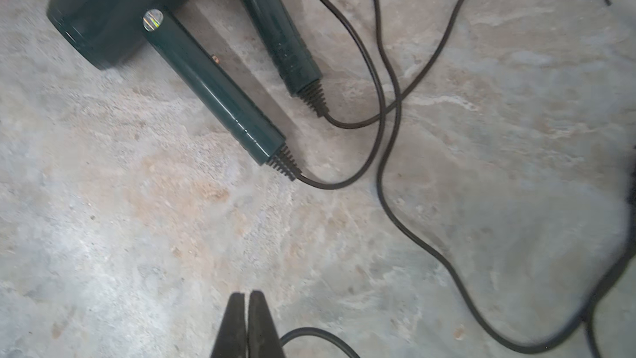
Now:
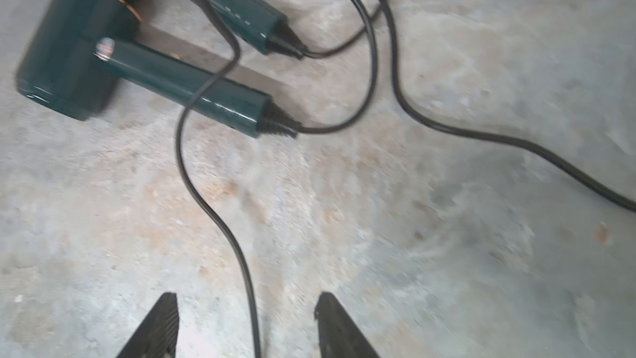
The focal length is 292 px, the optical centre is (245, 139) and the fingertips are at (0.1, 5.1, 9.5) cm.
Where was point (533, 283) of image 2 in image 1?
[408, 347]
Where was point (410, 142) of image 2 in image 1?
[372, 221]
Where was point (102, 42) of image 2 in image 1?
[152, 12]
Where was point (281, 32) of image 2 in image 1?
[314, 89]
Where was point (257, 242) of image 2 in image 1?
[231, 248]
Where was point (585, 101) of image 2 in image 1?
[488, 245]
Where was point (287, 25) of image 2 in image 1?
[320, 82]
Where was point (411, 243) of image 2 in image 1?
[344, 293]
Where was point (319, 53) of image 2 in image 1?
[337, 122]
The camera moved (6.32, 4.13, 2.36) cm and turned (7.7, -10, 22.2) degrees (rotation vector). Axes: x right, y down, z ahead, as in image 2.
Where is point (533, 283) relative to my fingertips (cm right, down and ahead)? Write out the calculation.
Same point in image 1: (408, 347)
Lens distortion: small, but non-square pixels can throw off triangulation
Estimated depth ≈ 16.2 cm
Right of the camera ≈ 16.1 cm
Down from the camera ≈ 7.4 cm
Offset = (right, down, depth) - fingertips = (16.1, 7.4, 16.2) - (0.1, 5.1, 9.5) = (16.0, 2.3, 6.7) cm
Between the fingers? no
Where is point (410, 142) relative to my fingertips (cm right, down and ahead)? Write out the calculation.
Same point in image 1: (372, 221)
Lens distortion: small
Without the rotation = (372, 221) rotated by (-7.7, 10, -22.2) degrees = (478, 202)
Parallax in x = 478 - 410 = 68 px
Pixels from centre = 478 - 245 = 233 px
Depth = (focal length · move right - pixels from centre · move ahead) / parallax = (292 · 6.32 - 233 · 2.36) / 68 = (1845.44 - 549.88) / 68 = 1295.56 / 68 = 19.1 cm
Right of the camera = (x - centre x) · depth / focal length = (410 - 245) · 19.1 / 292 = 10.8 cm
Down from the camera = (y - centre y) · depth / focal length = (142 - 139) · 19.1 / 292 = 0.2 cm
Offset = (right, down, depth) - fingertips = (10.8, 0.2, 19.1) - (0.1, 5.1, 9.5) = (10.7, -4.9, 9.6) cm
Between the fingers? no
